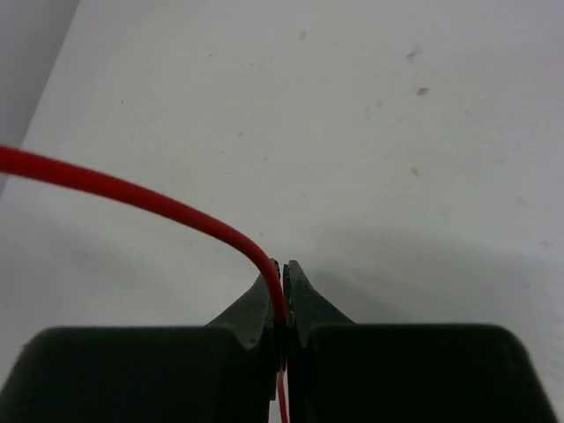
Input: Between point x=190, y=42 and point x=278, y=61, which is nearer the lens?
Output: Point x=278, y=61
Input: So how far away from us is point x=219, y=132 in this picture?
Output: 27.4 cm
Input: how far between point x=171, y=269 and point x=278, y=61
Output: 17.7 cm
